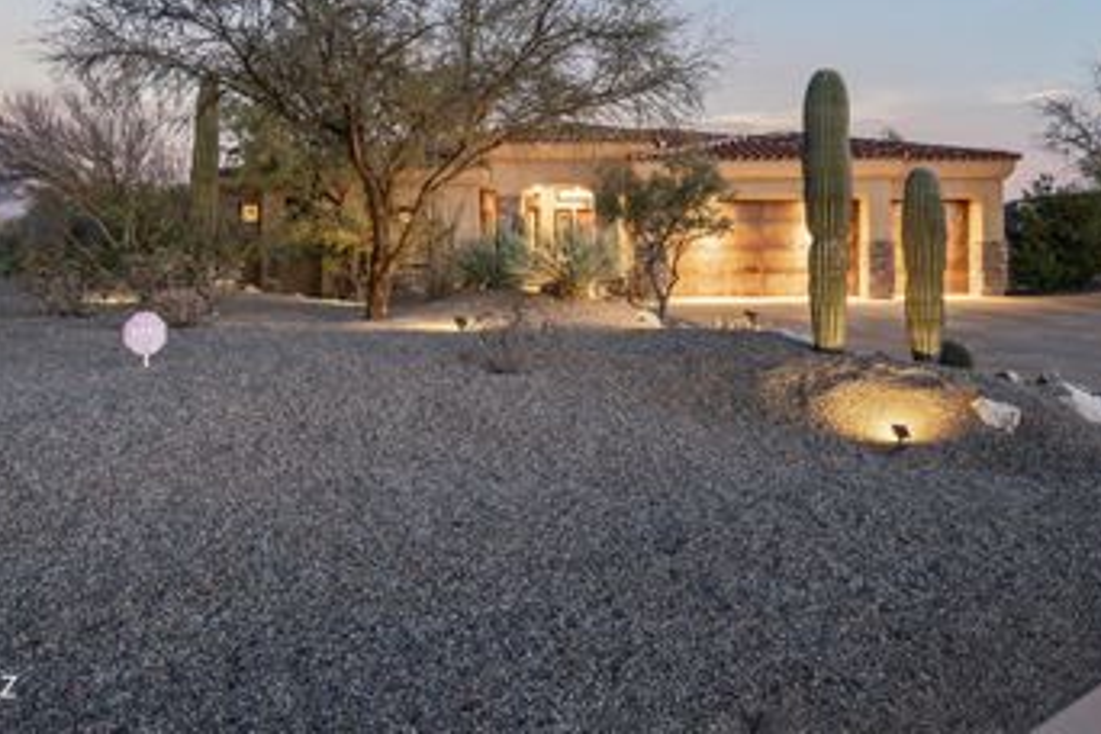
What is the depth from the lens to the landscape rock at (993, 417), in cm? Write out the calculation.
Edge pixels: (970, 406), (1021, 420)
Real size parallel to the image plane ≈ 39.0 cm
Apparent size = √((1021 − 970)² + (420 − 406)²) = 53 px
Focal length ≈ 1080 px
Distance = focal length × real size ÷ apparent size = 1080 × 39.0 ÷ 53 = 794.7 cm
